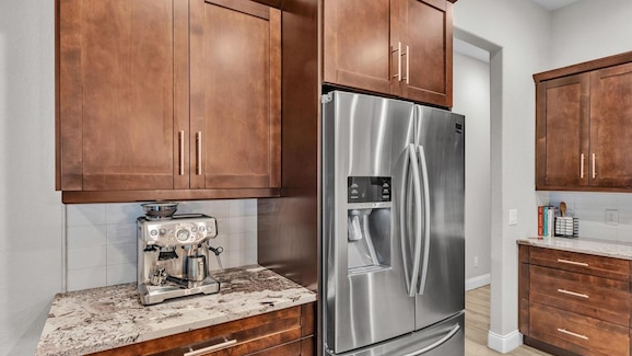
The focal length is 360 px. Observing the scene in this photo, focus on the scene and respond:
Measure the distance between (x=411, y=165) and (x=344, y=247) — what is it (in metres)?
0.52

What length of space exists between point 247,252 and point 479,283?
3767 millimetres

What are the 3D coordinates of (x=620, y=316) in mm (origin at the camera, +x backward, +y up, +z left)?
(-2490, -966, -2133)

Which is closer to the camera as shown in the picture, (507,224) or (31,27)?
(31,27)

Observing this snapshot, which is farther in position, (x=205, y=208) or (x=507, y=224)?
(x=507, y=224)

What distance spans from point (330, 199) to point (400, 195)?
38cm

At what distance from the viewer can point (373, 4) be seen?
69.5 inches

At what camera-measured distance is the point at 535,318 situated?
2.96 meters

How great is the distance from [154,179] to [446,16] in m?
1.81

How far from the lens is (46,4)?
5.21ft

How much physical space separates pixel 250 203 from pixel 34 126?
105cm

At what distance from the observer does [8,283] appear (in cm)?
149

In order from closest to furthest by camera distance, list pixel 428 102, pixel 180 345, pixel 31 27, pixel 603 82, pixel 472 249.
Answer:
pixel 180 345 < pixel 31 27 < pixel 428 102 < pixel 603 82 < pixel 472 249

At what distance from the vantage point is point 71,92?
4.51 feet

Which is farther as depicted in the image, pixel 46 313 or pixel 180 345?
pixel 46 313

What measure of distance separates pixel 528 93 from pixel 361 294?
105 inches

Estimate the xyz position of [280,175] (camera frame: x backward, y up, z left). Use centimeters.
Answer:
(-188, 1, 18)

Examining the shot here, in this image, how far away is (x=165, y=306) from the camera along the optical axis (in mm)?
1475

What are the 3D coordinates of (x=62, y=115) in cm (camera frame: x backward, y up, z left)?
(-136, 23, 95)

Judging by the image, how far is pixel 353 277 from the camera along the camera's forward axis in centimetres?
160

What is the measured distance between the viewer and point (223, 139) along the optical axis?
5.63 ft

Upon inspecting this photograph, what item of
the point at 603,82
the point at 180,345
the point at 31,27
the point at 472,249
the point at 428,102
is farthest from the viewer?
the point at 472,249

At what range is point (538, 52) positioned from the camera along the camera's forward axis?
10.9ft
